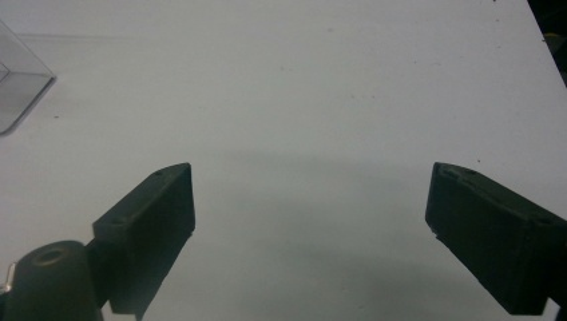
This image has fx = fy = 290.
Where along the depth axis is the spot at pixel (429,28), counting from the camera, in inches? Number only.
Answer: 7.9
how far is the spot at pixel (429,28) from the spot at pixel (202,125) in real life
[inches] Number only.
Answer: 6.6
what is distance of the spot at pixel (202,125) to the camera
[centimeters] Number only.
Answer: 17.6
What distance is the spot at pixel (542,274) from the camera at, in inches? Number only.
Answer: 2.5
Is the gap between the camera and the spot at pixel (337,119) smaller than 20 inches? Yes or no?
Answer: yes
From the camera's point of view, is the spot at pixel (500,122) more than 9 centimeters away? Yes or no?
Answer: yes
